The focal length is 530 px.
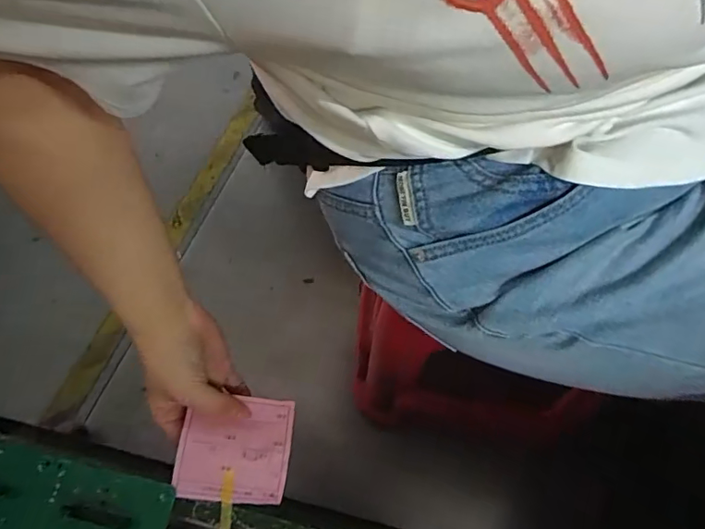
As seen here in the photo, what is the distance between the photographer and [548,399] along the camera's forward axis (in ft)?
2.368

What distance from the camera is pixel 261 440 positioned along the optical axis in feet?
1.378

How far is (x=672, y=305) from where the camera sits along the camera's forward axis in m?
0.308

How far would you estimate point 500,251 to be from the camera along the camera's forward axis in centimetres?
31.1

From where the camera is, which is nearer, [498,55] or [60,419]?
[498,55]

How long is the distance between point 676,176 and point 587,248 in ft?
0.194

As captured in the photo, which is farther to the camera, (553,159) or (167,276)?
(167,276)

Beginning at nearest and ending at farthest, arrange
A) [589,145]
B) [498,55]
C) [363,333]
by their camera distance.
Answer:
1. [498,55]
2. [589,145]
3. [363,333]

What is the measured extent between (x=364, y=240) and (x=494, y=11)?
0.689 ft

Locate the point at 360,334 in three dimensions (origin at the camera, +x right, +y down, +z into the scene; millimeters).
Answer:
(12, 104, 789)

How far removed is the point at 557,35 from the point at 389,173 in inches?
6.78

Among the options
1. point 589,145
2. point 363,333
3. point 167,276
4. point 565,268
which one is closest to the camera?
point 589,145

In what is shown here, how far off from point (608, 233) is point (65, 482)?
415 millimetres

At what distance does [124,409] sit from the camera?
873 mm

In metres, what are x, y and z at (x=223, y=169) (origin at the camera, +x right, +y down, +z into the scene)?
(-0.271, -0.199, 1.106)

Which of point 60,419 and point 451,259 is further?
point 60,419

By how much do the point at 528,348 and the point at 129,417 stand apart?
736 millimetres

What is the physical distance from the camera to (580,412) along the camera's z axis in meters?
0.683

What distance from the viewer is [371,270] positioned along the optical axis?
1.187 ft

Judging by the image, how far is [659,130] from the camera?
0.276m

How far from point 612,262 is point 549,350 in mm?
72

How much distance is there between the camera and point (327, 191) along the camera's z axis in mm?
354

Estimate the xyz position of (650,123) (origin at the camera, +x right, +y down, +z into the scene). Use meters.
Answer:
(0.156, -0.074, 0.275)
